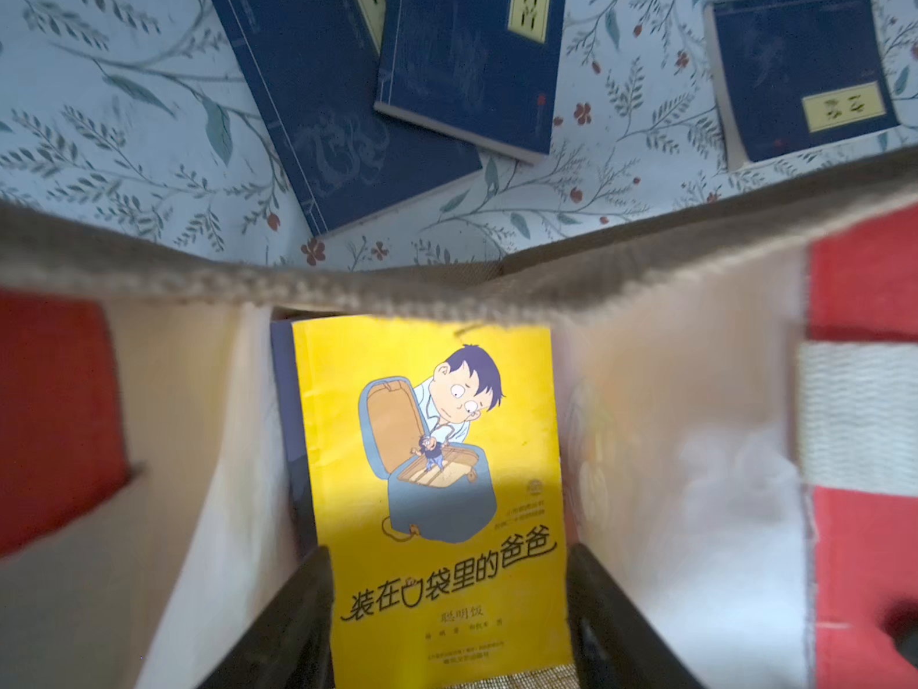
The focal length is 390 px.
Nearest to the fingers out of the dark book at 471,48 and the bright yellow book at 429,402?
bright yellow book

